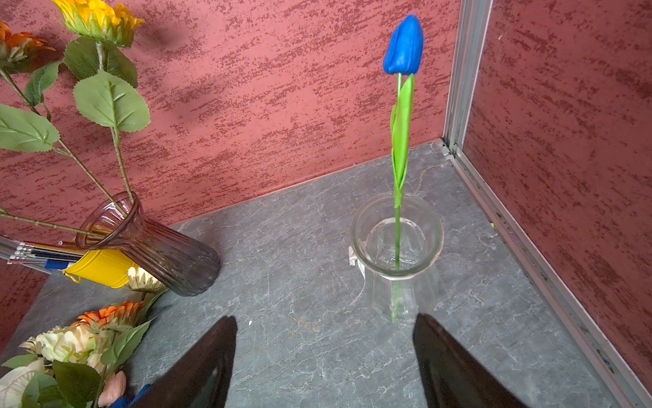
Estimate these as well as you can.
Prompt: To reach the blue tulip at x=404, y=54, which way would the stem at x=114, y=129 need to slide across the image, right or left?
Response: right

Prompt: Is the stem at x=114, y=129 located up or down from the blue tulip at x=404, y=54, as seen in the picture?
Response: down

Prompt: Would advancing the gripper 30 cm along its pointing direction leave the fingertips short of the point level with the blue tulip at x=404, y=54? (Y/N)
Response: N

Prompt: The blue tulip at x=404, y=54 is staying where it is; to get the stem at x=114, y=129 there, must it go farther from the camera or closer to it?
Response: closer

